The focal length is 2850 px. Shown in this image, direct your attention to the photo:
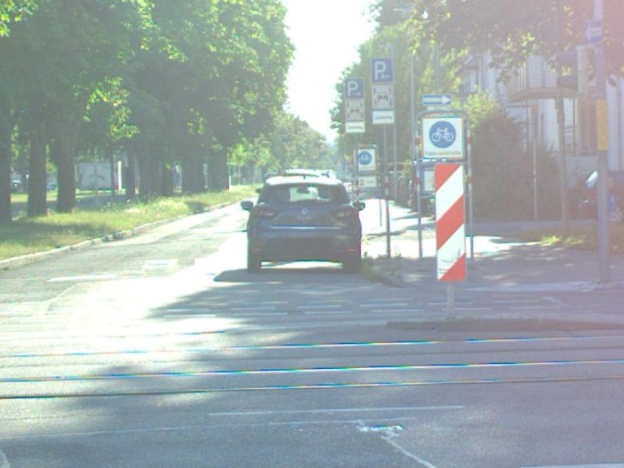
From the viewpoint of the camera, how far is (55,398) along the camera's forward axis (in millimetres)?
17749

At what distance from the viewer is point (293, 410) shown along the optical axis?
16.7 metres

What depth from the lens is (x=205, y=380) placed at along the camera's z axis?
18.8m

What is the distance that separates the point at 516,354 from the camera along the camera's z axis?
20774mm

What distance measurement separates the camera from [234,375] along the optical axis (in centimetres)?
1959

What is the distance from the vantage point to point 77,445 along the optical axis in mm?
15077
